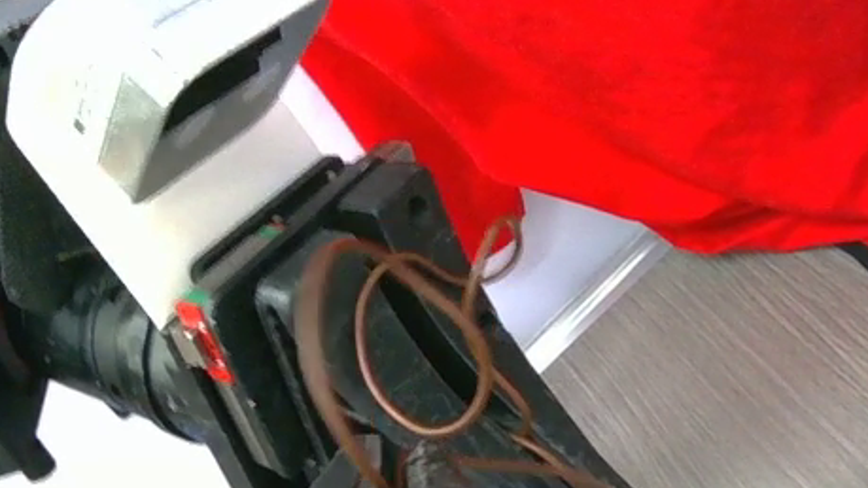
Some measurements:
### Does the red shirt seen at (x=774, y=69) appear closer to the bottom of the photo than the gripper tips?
No.

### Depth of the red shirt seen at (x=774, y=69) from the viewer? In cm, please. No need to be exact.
That's 39 cm.

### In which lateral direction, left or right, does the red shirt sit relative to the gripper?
Right, that's it.

